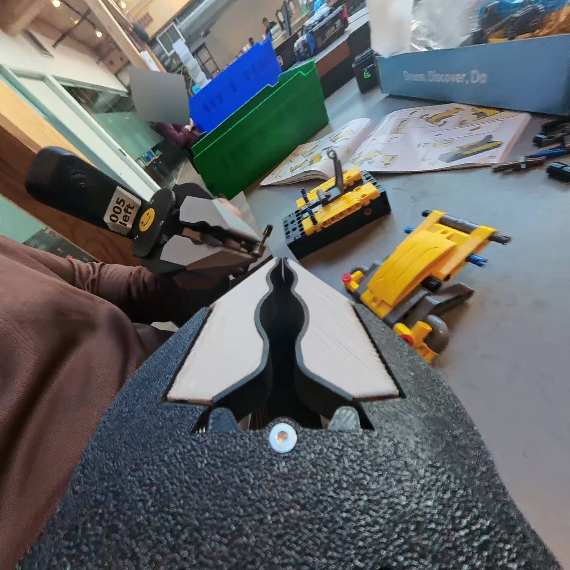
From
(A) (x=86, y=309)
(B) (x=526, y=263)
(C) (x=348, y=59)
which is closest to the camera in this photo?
(B) (x=526, y=263)

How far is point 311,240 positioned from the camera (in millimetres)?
244

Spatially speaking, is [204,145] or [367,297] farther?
[204,145]

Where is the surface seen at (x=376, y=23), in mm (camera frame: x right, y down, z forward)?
(110, -313, 287)

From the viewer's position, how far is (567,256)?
0.134 metres

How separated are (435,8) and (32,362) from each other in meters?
0.512

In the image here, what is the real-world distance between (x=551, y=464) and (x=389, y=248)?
0.500ft

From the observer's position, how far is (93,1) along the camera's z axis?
11.030 feet

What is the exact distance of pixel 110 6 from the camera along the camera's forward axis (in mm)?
4136

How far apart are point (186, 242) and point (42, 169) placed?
0.361ft

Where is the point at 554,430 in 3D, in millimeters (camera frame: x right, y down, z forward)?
(112, 60, 99)

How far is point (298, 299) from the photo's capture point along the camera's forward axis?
0.328ft

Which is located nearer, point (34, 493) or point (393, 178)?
point (34, 493)

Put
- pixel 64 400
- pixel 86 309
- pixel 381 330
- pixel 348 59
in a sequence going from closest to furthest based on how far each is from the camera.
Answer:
pixel 381 330 → pixel 64 400 → pixel 86 309 → pixel 348 59

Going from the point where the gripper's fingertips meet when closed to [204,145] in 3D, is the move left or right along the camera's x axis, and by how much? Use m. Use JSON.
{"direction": "left", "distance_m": 0.203}

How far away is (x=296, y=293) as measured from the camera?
104 mm

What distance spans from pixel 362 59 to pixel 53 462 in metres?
0.696

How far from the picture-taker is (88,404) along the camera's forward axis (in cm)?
19.1

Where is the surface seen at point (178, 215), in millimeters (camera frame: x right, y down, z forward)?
(-101, -66, 227)

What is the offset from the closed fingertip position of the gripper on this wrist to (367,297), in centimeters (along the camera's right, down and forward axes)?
(5.8, 2.3, 1.3)

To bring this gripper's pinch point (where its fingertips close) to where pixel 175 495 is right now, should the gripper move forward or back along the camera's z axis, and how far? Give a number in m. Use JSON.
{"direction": "back", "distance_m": 0.109}

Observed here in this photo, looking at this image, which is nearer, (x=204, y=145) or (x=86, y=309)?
(x=86, y=309)

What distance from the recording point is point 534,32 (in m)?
0.239

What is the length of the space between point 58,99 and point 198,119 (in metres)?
4.853

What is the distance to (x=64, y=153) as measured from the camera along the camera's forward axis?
0.179m

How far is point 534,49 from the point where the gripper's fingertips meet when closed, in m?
0.259

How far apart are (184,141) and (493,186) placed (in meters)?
3.090
